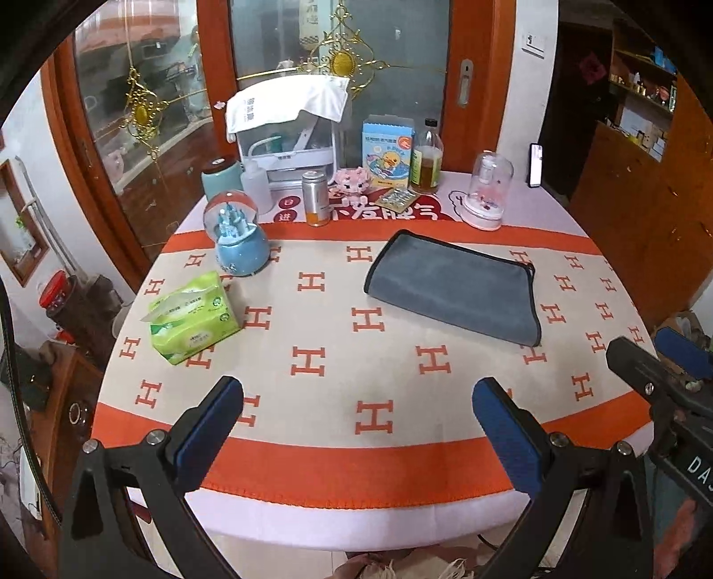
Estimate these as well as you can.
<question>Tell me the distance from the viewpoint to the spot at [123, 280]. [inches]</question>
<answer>approx. 42.6 inches</answer>
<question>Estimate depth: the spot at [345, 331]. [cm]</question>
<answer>approx. 40.6 centimeters</answer>
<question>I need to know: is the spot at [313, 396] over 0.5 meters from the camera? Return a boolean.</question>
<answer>false</answer>
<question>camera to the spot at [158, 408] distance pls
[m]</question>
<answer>approx. 0.315 meters</answer>
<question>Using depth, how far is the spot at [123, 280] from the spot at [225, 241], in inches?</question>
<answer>approx. 47.7 inches</answer>
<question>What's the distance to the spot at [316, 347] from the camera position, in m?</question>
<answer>approx. 0.389 meters</answer>
